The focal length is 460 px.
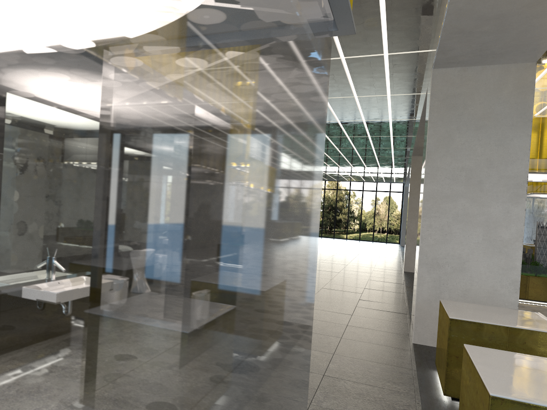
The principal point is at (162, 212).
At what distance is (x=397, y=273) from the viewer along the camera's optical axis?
20346mm

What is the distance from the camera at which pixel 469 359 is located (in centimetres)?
436

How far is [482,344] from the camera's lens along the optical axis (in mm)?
5896

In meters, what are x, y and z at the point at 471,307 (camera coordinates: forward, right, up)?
(6.88, 4.66, -1.44)

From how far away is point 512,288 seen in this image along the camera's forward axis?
823cm

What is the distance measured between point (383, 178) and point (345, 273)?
81.5 ft

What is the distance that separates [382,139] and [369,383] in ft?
53.0

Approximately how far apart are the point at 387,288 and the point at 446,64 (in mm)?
9275

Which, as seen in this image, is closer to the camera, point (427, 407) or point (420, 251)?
point (427, 407)

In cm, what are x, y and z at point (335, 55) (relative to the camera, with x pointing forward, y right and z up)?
(1000, 381, 343)

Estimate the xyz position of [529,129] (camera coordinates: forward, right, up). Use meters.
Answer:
(8.15, 6.55, 1.48)

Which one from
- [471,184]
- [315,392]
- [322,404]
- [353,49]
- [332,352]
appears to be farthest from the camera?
[353,49]

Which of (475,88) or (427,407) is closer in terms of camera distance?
(427,407)

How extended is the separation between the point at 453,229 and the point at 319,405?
5.06m

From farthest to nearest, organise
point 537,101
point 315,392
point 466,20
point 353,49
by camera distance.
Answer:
point 537,101 → point 353,49 → point 466,20 → point 315,392

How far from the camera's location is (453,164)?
8668 mm

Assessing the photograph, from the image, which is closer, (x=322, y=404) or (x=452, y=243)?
(x=322, y=404)

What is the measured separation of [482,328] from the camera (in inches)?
232

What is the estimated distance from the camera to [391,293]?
14622 millimetres

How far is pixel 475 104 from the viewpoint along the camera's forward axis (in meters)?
8.52

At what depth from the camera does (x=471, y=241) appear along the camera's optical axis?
8.52 metres

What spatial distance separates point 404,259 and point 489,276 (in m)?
13.9

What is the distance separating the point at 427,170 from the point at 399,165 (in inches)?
911
